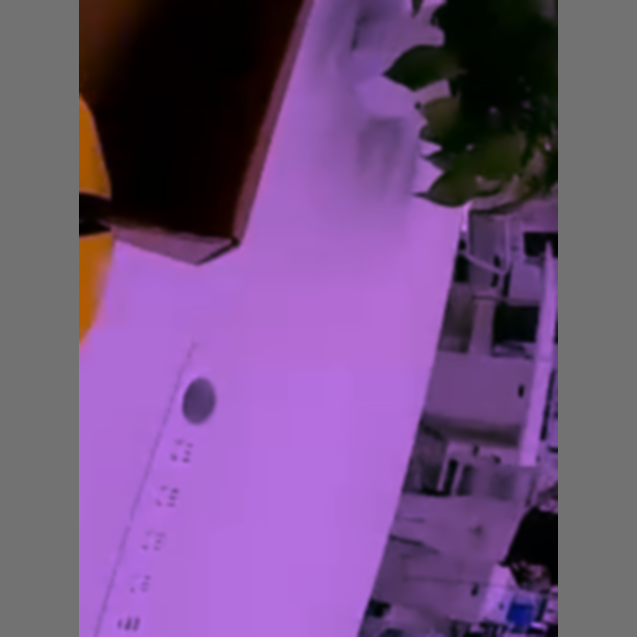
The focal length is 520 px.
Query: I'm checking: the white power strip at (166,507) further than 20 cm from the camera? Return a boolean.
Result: True
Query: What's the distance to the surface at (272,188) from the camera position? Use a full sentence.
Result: Relative to the camera, the surface at (272,188) sits at a depth of 47.8 cm.
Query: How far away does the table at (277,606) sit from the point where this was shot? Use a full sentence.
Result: Relative to the camera, the table at (277,606) sits at a depth of 57.1 cm.
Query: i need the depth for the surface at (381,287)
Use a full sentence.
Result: The range from the camera to the surface at (381,287) is 72.4 cm.
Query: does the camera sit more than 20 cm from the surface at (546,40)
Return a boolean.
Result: True
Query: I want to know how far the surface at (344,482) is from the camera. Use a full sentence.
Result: The camera is separated from the surface at (344,482) by 68.5 cm.
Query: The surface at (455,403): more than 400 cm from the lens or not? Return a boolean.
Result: False
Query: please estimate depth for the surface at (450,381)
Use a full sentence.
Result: The distance from the camera to the surface at (450,381) is 308.1 cm.
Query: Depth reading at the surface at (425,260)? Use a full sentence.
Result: Measured from the camera, the surface at (425,260) is 87.5 cm away.
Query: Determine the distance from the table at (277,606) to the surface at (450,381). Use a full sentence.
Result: The table at (277,606) and the surface at (450,381) sit about 264.7 cm from each other.
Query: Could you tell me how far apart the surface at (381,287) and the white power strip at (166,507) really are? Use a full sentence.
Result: The estimated distance from the white power strip at (166,507) to the surface at (381,287) is 43.6 cm.
